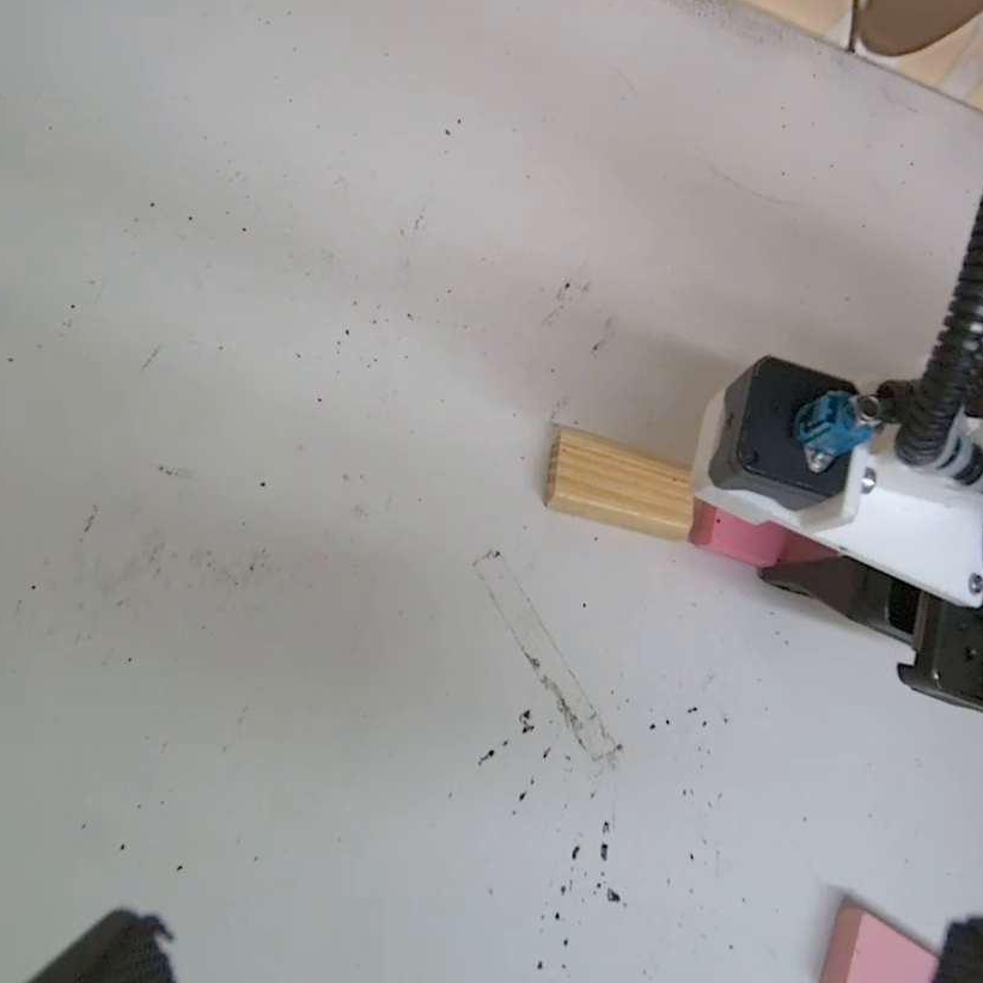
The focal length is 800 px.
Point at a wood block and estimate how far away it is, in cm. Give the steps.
Location: (620, 487)
Endpoints: (549, 465), (691, 503)
Size in pixels = sqrt((691 - 549)^2 + (503 - 465)^2) = 147 px
Physical size: about 6.1 cm
Depth = focal length * physical size / size in pixels = 800 * 6.1 / 147 = 33.2 cm
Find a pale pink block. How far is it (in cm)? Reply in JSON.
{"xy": [875, 980], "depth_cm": 27.8}
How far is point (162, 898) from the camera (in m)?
0.239
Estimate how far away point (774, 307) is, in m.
0.408
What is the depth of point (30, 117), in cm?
32.6
